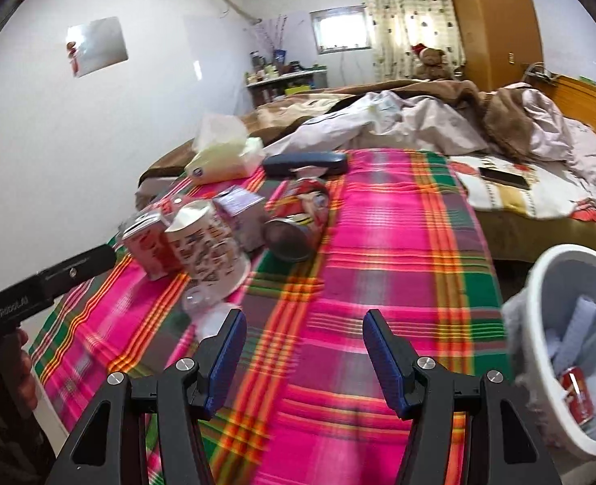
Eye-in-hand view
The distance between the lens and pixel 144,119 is 122.8 cm.
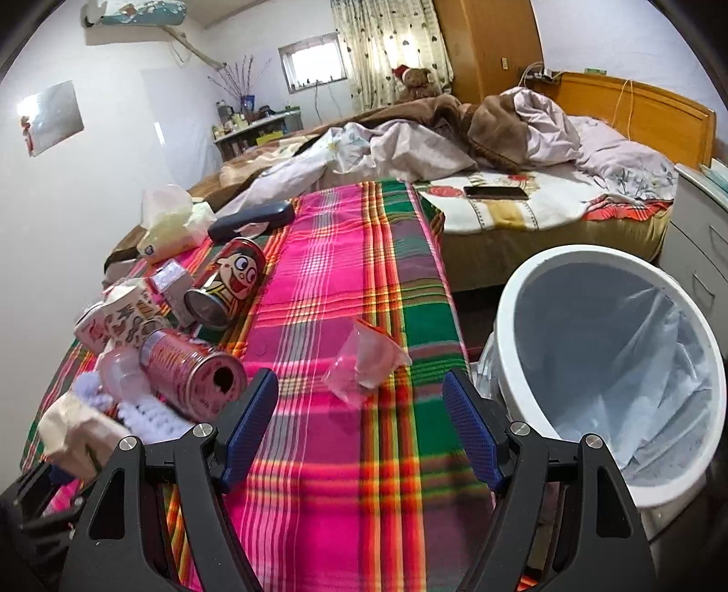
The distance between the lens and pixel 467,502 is 10.1 cm.
